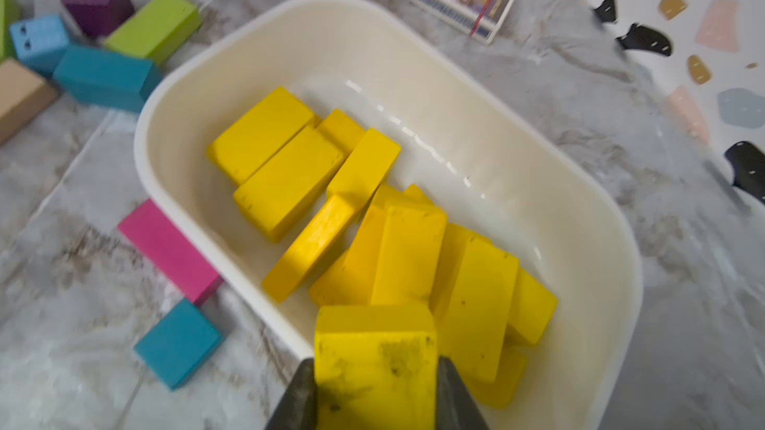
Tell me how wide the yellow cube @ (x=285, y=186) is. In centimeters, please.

approx. 3.3 cm

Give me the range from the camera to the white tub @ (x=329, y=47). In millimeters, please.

approx. 237 mm

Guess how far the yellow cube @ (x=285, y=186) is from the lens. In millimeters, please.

approx. 193 mm

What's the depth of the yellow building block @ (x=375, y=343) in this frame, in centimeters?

approx. 8.1 cm

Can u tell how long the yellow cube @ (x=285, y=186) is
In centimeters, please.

approx. 6.1 cm

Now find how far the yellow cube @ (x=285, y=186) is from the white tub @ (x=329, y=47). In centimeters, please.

approx. 9.8 cm

